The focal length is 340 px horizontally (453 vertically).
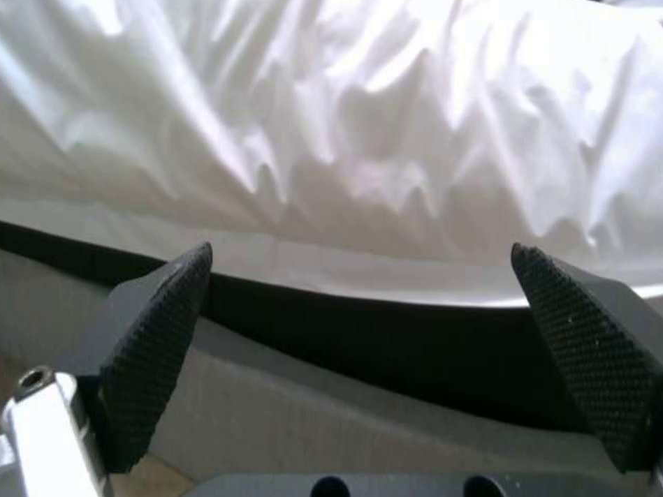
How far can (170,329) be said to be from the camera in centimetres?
9.3

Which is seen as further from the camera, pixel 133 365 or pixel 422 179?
pixel 422 179

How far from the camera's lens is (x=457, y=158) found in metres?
0.255

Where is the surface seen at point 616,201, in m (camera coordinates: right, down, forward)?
(0.206, -0.026, 0.243)

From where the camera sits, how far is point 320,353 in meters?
0.341

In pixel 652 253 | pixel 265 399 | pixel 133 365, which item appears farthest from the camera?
pixel 265 399

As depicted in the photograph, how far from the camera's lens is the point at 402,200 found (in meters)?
0.266

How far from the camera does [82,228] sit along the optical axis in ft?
1.045

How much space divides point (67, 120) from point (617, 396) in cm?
35.5

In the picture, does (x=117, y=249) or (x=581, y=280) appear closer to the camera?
(x=581, y=280)

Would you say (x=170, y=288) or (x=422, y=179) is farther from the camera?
(x=422, y=179)

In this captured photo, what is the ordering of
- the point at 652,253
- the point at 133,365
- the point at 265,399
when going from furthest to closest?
the point at 265,399, the point at 652,253, the point at 133,365

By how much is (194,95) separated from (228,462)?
29.7cm

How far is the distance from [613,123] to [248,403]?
0.366m

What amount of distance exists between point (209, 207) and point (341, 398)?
188 millimetres

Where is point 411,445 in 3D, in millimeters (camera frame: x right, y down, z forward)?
(80, 149, 340)

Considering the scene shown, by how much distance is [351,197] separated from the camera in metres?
0.270

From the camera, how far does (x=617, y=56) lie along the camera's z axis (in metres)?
0.252

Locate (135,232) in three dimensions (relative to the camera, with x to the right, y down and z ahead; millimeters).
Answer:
(-180, -11, 312)

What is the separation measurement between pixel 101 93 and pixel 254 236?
145 mm

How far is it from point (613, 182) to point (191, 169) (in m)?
0.321

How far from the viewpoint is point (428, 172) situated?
260mm

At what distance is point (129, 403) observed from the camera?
0.078 meters
